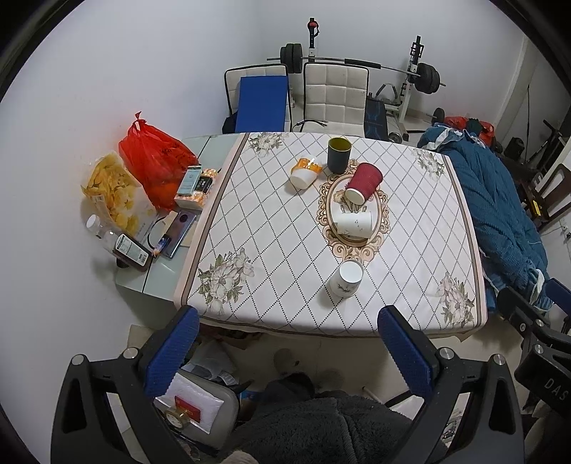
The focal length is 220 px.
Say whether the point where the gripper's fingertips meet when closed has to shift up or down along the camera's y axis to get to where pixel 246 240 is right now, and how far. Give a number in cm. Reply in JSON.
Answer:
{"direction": "up", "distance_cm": 4.1}

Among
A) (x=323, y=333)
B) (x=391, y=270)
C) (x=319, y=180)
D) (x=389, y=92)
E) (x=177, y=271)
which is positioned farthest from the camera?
(x=389, y=92)

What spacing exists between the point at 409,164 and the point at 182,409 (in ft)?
4.124

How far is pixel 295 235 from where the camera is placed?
1.937 feet

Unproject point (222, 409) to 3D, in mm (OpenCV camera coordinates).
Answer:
(-237, 617, 609)

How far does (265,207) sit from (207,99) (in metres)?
0.856

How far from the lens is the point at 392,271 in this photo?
1.714 ft

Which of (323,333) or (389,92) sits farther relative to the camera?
(389,92)

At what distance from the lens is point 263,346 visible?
1.116 metres

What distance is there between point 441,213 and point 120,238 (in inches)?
37.59

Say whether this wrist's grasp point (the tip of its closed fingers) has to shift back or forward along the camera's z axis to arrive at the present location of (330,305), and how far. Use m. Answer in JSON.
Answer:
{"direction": "forward", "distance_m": 0.368}

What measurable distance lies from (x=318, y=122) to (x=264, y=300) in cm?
125.3

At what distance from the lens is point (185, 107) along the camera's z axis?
812 mm

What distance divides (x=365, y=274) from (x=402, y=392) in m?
0.991

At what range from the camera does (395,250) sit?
55.0 centimetres

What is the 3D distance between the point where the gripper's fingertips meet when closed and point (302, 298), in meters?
0.396

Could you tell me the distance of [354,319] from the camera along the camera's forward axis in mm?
477

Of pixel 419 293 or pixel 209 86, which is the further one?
pixel 209 86

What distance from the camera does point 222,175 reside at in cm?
71.5

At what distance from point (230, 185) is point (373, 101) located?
200.0 centimetres

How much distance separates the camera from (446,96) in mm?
1626

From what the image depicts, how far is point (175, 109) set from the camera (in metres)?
0.744

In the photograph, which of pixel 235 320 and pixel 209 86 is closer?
pixel 235 320

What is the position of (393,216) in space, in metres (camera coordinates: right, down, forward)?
(0.316, -0.078, 0.597)

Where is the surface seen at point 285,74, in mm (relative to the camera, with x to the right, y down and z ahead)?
(-7, -1019, 1046)

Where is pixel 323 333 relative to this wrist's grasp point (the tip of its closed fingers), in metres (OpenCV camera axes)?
(0.088, 0.183, 0.356)

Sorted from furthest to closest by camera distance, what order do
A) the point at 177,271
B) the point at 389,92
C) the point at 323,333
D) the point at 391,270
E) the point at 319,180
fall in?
the point at 389,92, the point at 319,180, the point at 177,271, the point at 391,270, the point at 323,333
